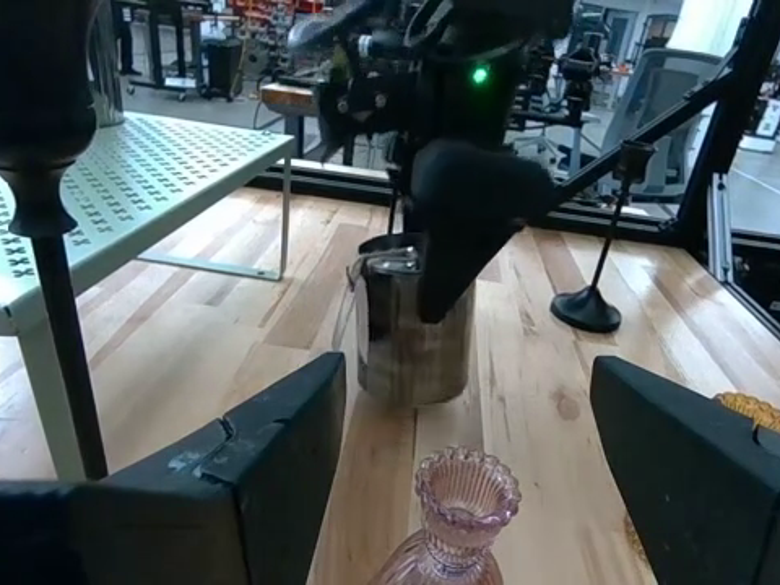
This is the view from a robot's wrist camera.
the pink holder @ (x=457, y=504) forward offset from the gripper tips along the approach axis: 0.067 m.
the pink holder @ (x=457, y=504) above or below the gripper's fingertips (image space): Below.
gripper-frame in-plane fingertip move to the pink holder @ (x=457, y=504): 0.001 m right and 0.088 m down.
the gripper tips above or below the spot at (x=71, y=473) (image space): Above.
